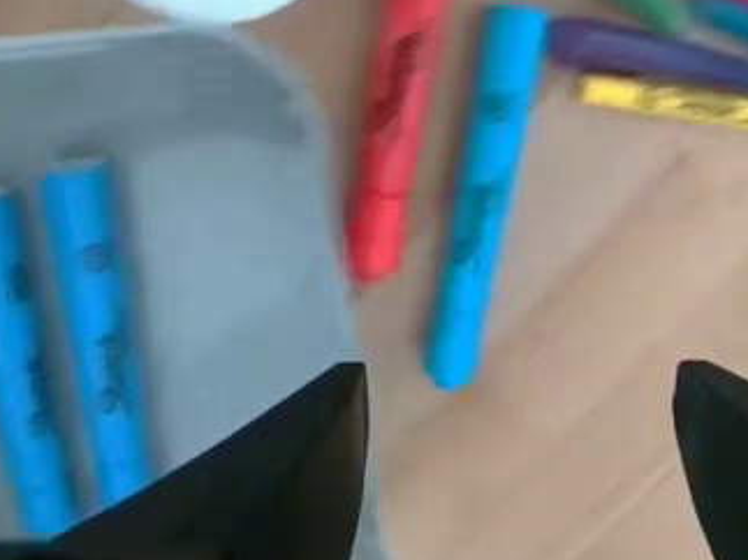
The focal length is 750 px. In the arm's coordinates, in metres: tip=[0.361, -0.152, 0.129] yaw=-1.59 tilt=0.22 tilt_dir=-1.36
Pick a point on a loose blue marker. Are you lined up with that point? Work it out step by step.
Loose blue marker: pixel (478, 195)
Going straight down, the gripper lands at: (407, 218)
Error right in the image ≈ 0.021 m
Error up in the image ≈ 0.006 m
Image right, in the arm's axes = (cos(yaw), sin(yaw)) = (cos(-1.59), sin(-1.59)) = (-0.019, -1.000)
Image up, in the arm's axes = (-sin(yaw), cos(yaw)) = (1.000, -0.019)
Move = error right * image right + error up * image up = 0.021 * (-0.019, -1.000) + 0.006 * (1.000, -0.019) = (0.006, -0.021) m
Target = tip + move = (0.361, -0.152) + (0.006, -0.021) = (0.367, -0.173) m
Length of the move = sqrt(0.006^2 + (-0.021)^2) = 0.022 m
Lined up (within 0.02 m)? 0.022 >= 0.02, so no
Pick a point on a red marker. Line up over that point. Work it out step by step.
Red marker: pixel (404, 68)
Going straight down, the gripper lands at: (407, 218)
Error right in the image ≈ -0.001 m
Error up in the image ≈ 0.044 m
Image right, in the arm's axes = (cos(yaw), sin(yaw)) = (cos(-1.59), sin(-1.59)) = (-0.019, -1.000)
Image up, in the arm's axes = (-sin(yaw), cos(yaw)) = (1.000, -0.019)
Move = error right * image right + error up * image up = -0.001 * (-0.019, -1.000) + 0.044 * (1.000, -0.019) = (0.044, 0.000) m
Target = tip + move = (0.361, -0.152) + (0.044, 0.000) = (0.405, -0.152) m
Length of the move = sqrt(0.044^2 + 0.000^2) = 0.044 m
Already lined up (within 0.02 m)? 0.044 >= 0.02, so no
